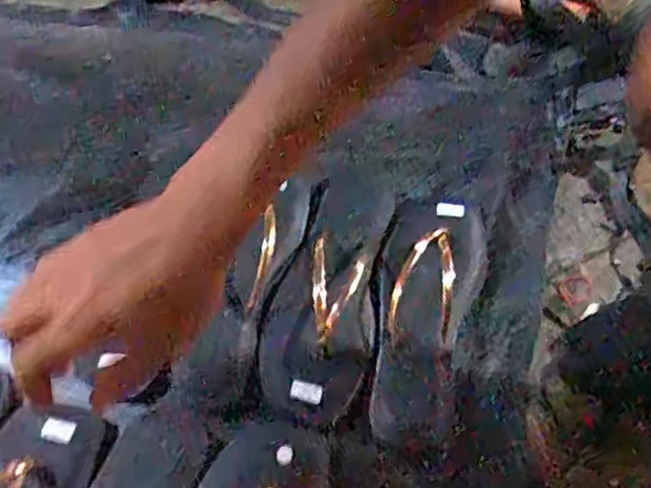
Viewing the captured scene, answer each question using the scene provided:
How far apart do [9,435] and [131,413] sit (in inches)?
3.51

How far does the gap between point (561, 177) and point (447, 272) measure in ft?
0.55

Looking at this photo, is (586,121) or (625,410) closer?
(625,410)

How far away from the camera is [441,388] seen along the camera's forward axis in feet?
1.95

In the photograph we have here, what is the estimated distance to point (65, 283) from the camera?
24.17 inches

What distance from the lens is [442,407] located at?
0.59 metres

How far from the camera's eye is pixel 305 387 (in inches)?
22.44

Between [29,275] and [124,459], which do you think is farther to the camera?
[29,275]

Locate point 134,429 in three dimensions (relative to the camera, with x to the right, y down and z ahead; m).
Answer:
(-0.147, 0.143, 0.539)

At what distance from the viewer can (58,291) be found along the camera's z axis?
61.2 cm

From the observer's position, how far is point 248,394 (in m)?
0.56

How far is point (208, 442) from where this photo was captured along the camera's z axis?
540 millimetres

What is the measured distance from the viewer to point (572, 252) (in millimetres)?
652

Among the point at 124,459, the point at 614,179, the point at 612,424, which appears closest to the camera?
the point at 124,459

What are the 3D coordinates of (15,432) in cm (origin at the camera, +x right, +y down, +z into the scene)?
(-23.4, 14.2, 52.8)

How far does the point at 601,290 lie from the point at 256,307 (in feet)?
1.02

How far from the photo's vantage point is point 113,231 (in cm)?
62.3

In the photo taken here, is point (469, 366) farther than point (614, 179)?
No

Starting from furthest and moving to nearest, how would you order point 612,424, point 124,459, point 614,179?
point 614,179 → point 612,424 → point 124,459

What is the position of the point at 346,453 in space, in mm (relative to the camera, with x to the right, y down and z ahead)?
(17, 169, 564)

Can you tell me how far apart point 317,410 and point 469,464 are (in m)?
0.13

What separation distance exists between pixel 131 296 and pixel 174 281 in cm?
3.8

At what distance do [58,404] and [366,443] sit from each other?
0.812 ft
